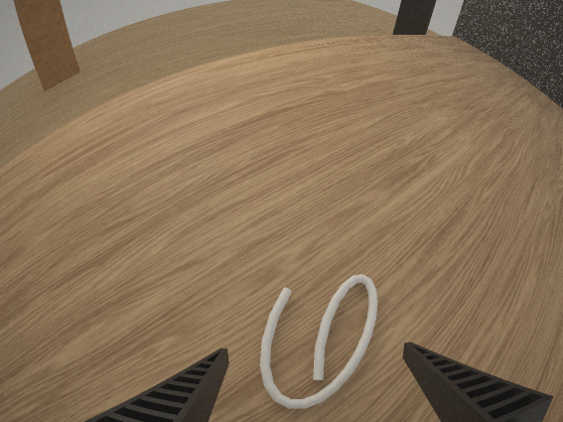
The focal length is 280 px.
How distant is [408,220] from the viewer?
0.679 feet

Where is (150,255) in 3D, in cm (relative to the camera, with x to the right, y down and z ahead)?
(-9.5, 3.1, 18.1)

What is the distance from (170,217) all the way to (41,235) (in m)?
0.14

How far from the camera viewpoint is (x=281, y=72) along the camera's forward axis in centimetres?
35.4

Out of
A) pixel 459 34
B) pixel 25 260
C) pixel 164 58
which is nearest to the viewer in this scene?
pixel 25 260

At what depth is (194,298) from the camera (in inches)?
6.49

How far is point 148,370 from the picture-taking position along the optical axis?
0.13m

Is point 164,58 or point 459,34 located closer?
point 459,34

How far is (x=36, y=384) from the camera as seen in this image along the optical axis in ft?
0.37

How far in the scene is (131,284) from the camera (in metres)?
0.17

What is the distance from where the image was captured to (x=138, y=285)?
0.17 meters

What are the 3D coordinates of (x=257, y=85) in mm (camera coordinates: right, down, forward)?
(-32, -160, 328)

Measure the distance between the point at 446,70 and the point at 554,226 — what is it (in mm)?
382

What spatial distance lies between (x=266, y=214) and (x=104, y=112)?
0.908ft

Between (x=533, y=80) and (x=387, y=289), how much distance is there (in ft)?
3.15

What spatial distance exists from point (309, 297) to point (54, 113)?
2.34 metres

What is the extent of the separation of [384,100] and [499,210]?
19.8 centimetres

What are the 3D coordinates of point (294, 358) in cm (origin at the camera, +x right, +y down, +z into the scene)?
(0.7, 8.6, 14.4)

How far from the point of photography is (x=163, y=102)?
0.30m

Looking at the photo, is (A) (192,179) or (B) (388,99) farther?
(B) (388,99)

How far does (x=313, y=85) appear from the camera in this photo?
13.11 inches

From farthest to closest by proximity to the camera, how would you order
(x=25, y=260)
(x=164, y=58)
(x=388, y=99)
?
(x=164, y=58), (x=388, y=99), (x=25, y=260)

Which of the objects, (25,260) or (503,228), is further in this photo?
(503,228)
